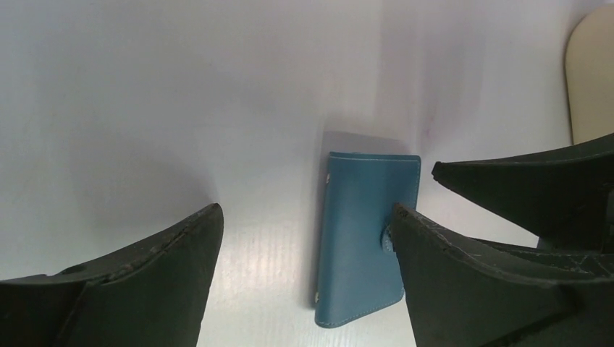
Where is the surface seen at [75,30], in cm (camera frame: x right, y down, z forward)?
(-8.6, -5.3, 11.3)

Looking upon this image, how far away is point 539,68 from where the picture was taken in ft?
0.990

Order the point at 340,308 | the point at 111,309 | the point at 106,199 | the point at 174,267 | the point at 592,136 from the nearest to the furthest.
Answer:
the point at 111,309 → the point at 174,267 → the point at 106,199 → the point at 340,308 → the point at 592,136

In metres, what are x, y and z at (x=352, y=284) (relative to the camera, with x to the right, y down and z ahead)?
(0.027, 0.067, 0.188)

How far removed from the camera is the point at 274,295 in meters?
0.178

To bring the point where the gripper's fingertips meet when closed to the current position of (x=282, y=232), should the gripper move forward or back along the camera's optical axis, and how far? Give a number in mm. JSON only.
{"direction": "forward", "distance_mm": 25}

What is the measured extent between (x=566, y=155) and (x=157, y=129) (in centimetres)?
21.0

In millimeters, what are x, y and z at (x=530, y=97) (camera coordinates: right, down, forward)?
(217, -75, 302)

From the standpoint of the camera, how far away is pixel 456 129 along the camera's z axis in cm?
24.7

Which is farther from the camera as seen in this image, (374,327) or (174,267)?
(374,327)

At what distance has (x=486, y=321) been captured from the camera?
70 millimetres

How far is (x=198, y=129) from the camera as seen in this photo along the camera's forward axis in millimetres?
142

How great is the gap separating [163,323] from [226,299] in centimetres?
7.6

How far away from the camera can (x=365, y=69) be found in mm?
188

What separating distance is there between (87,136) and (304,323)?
0.156m

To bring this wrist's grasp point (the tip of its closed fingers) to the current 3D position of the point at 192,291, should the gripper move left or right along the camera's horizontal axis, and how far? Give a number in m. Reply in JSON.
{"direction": "left", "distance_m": 0.040}

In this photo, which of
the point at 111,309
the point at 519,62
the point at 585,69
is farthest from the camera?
the point at 585,69

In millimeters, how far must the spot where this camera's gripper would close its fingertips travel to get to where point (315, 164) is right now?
39

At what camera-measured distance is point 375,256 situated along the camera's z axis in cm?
19.5

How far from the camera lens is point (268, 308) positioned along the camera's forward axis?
178mm

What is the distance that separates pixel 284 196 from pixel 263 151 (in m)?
0.028

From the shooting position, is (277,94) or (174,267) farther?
(277,94)

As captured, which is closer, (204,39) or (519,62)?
(204,39)

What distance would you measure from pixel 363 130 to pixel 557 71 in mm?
274

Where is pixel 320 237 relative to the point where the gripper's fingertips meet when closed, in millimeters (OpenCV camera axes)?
(9, 21, 41)

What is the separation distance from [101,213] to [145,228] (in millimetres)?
18

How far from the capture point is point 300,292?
18.9cm
